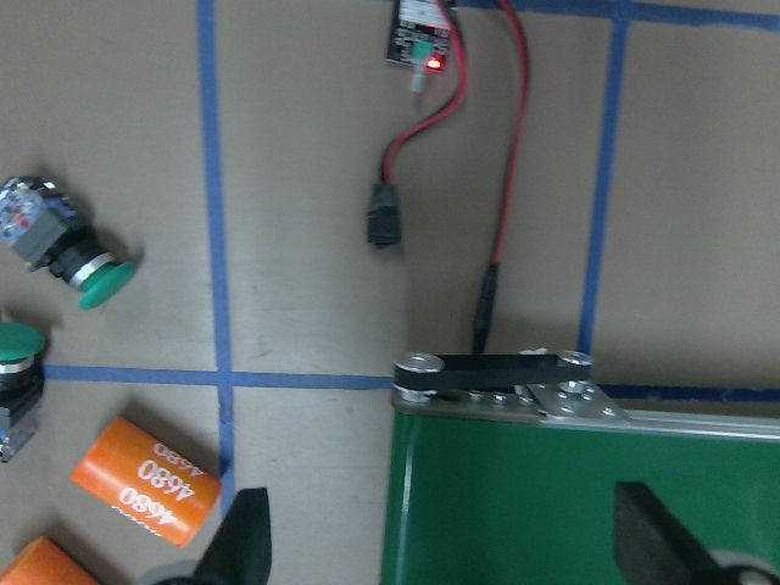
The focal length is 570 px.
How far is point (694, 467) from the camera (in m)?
0.323
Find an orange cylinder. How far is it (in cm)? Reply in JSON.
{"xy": [128, 469], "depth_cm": 34.3}
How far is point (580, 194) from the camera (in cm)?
35.7
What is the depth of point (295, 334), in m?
0.367
